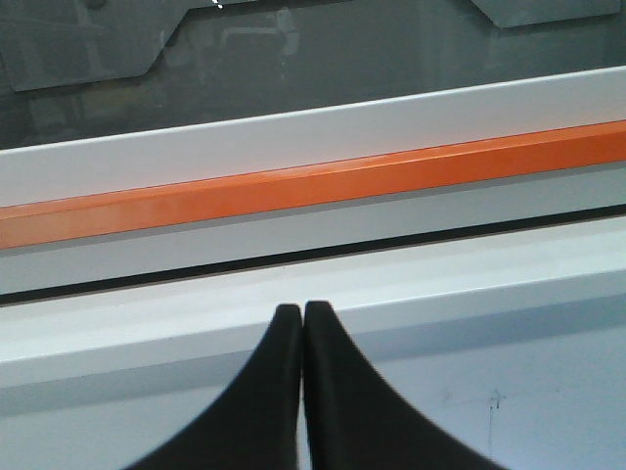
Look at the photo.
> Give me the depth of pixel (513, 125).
0.326 metres
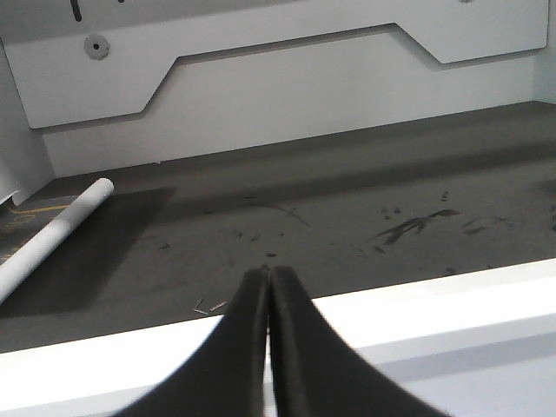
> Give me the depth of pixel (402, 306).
0.356 metres
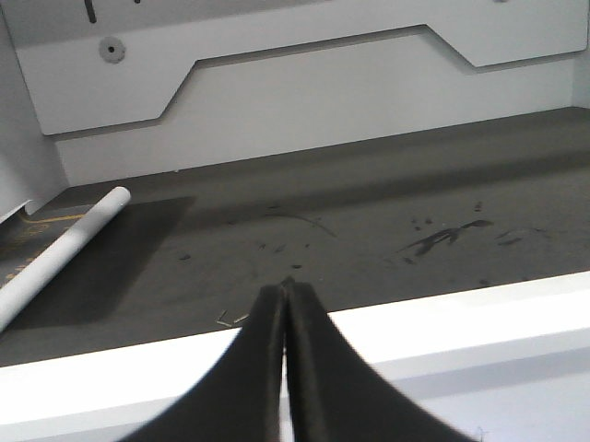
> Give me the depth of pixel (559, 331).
0.338 metres
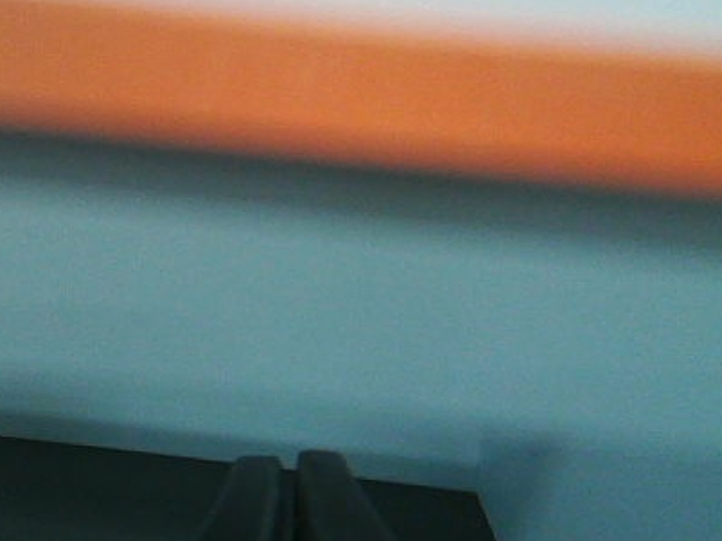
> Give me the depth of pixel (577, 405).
0.644 metres
